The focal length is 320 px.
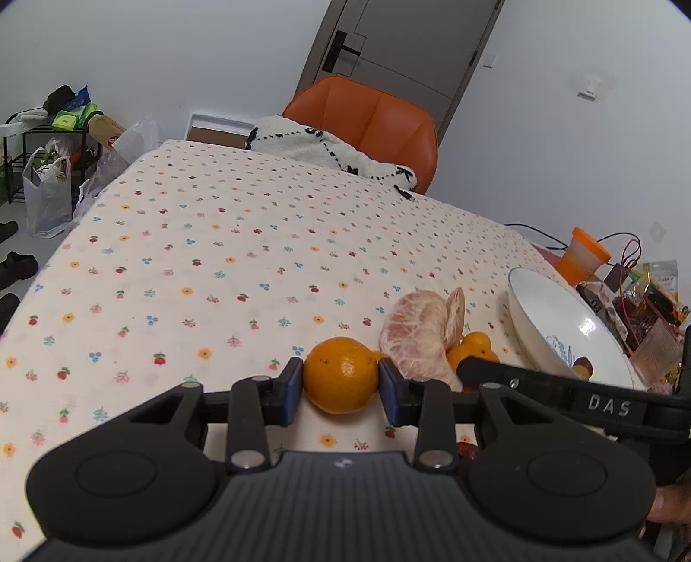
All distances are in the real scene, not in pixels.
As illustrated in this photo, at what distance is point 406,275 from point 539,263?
394 millimetres

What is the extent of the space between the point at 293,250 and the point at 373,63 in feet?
5.060

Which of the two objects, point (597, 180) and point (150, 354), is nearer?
point (150, 354)

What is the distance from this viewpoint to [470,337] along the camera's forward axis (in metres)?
0.223

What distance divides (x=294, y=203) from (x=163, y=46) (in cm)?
149.6

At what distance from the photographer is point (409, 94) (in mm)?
1472

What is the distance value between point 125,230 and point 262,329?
14.0 cm

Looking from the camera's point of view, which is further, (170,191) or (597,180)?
(597,180)

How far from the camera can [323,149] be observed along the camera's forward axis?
0.777m

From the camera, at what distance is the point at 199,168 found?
1.085 ft

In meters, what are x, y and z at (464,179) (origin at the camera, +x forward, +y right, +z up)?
(1.487, 0.614, 0.554)

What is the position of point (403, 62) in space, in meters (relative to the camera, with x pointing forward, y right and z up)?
(1.342, 0.308, 1.168)

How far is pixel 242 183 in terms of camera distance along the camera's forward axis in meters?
0.334

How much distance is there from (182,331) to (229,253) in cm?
8.5

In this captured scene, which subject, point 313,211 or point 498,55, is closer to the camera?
point 313,211

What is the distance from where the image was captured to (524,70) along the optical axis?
1075mm

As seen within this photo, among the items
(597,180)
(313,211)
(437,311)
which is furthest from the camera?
(597,180)

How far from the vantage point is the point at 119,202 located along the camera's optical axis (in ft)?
0.745

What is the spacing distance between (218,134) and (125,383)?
1.500m

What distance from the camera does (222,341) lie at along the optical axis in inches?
6.66

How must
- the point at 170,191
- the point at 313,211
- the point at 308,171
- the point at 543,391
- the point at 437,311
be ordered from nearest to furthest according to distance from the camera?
1. the point at 543,391
2. the point at 437,311
3. the point at 170,191
4. the point at 313,211
5. the point at 308,171

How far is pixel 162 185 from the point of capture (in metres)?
0.274

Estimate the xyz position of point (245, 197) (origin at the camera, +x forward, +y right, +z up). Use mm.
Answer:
(310, -100, 93)
